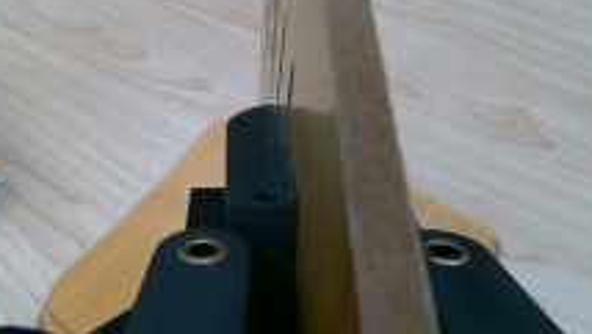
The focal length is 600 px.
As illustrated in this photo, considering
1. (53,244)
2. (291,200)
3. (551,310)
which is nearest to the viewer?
(291,200)

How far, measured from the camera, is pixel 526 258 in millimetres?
261

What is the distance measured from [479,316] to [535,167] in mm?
240

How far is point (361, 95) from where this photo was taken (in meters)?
0.072

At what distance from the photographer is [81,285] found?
24.7 cm

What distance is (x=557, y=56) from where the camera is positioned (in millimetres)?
334

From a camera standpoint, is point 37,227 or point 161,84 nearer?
point 37,227

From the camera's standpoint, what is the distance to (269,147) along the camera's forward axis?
111 millimetres

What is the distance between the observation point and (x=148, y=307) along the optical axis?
0.066 m

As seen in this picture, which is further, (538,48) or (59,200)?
(538,48)

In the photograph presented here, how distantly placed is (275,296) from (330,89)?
0.112 ft

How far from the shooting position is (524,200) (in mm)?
279

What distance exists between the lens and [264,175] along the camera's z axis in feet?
0.316

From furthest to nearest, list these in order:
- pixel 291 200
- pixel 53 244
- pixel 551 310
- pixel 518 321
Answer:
1. pixel 53 244
2. pixel 551 310
3. pixel 291 200
4. pixel 518 321

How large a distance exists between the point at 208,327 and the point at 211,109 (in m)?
0.261

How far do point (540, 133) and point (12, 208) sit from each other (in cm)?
25.8

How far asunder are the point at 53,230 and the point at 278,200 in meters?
0.214

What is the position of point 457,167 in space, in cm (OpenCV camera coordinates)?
(7.5, 0.0, 29.0)

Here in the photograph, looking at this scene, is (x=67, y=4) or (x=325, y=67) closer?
(x=325, y=67)

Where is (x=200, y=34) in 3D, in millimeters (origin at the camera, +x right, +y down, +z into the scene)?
(-58, -80, 355)

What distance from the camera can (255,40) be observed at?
13.80 inches

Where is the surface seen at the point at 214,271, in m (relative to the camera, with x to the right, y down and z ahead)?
(-0.010, 0.013, 0.074)

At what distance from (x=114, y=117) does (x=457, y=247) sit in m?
0.264
